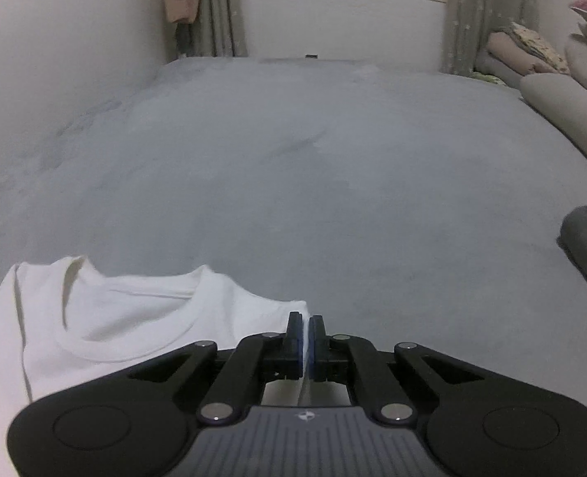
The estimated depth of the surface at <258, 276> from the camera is 23.2 cm.
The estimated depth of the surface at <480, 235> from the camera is 29.9 cm.
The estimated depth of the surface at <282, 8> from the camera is 173.3 cm.
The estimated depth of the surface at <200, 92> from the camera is 62.0 cm.
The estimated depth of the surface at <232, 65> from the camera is 90.2 cm.
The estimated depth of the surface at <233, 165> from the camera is 36.6 cm.
